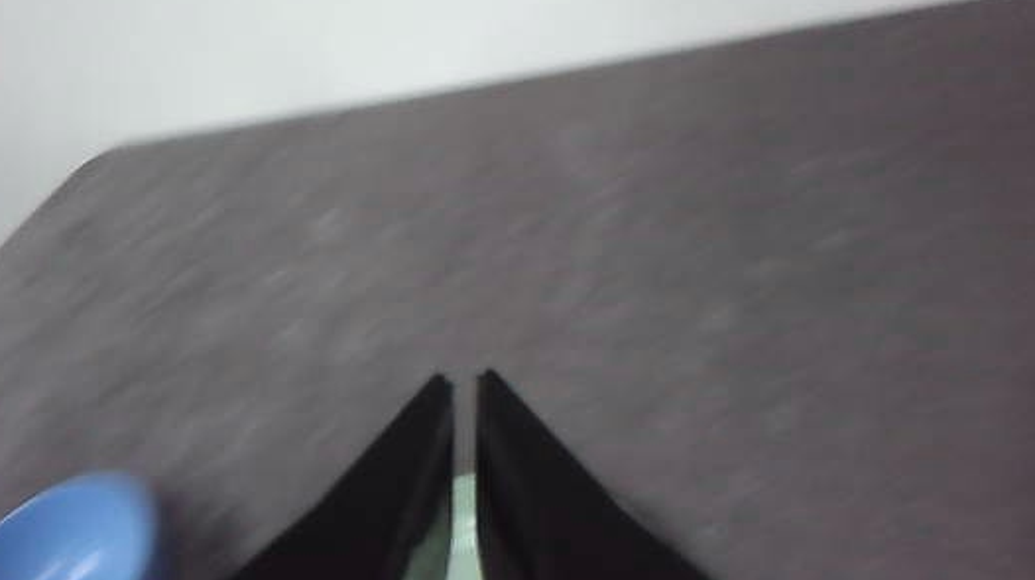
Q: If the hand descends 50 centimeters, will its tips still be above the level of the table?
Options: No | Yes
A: No
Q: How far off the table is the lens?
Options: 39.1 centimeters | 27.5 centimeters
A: 39.1 centimeters
